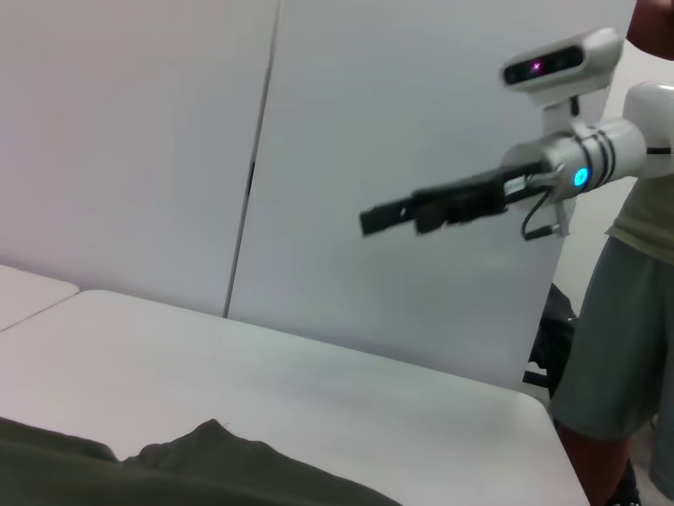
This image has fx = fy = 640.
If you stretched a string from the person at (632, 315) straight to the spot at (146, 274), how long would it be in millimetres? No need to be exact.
roughly 636 millimeters
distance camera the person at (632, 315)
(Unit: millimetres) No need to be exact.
roughly 852 millimeters
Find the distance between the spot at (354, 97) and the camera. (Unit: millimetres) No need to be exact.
roughly 752 millimeters
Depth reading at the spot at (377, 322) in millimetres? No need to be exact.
roughly 813 millimeters
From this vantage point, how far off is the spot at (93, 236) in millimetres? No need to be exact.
roughly 826 millimeters
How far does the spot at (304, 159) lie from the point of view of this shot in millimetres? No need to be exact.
roughly 776 millimeters
